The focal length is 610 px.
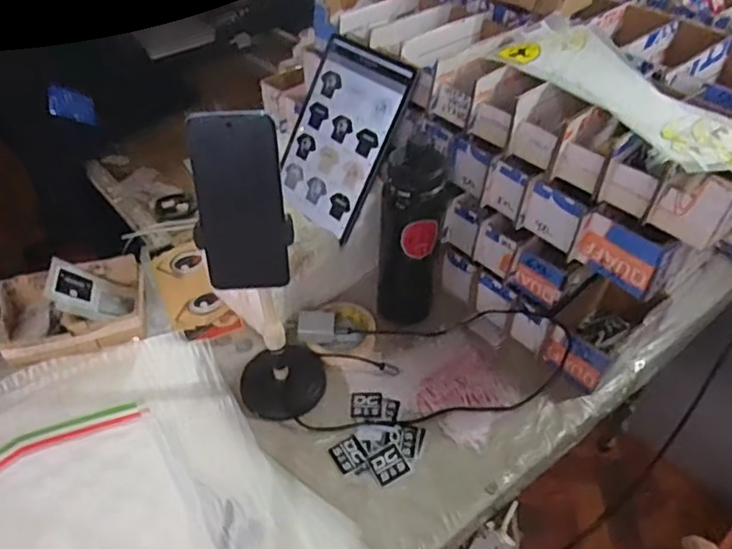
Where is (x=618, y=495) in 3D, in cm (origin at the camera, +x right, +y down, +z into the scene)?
(62.2, 54.5, 151.3)

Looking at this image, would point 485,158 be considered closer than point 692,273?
Yes

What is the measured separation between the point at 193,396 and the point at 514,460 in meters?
0.401

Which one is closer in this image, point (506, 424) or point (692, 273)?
point (506, 424)

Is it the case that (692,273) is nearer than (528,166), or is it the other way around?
(528,166)

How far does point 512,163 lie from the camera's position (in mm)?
740

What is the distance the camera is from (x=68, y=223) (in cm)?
139.8

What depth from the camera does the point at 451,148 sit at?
0.807 m

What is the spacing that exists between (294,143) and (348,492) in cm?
49.7

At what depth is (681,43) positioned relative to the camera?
86.9cm

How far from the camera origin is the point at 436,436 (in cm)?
74.5

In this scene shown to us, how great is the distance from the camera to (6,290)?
0.843 m

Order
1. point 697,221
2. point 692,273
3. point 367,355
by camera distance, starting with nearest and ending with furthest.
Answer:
point 697,221, point 367,355, point 692,273

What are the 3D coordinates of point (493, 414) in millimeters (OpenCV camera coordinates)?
(160, 175, 766)

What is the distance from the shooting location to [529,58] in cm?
76.1

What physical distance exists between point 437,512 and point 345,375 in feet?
0.709

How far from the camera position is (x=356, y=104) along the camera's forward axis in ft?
2.735

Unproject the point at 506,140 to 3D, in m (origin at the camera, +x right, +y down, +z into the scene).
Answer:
(0.168, -0.160, 0.734)

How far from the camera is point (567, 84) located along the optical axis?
0.722 metres

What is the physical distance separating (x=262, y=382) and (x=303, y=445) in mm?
106

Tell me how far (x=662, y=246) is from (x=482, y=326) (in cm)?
29.4

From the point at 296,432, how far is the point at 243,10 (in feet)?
4.417

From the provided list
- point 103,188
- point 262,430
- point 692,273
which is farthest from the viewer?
point 103,188
